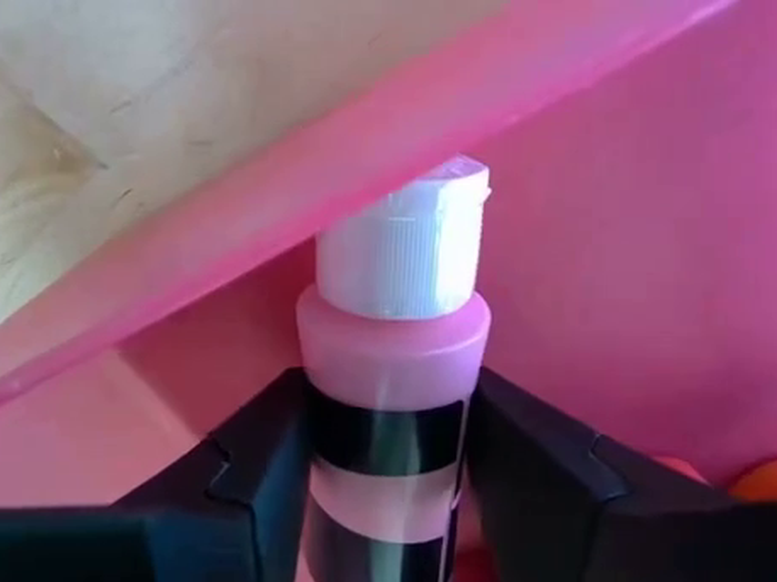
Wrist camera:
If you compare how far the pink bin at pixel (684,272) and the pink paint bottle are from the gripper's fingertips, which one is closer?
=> The pink paint bottle.
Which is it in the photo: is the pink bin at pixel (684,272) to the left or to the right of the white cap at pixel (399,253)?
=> Right.
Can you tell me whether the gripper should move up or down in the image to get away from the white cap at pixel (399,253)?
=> Down.
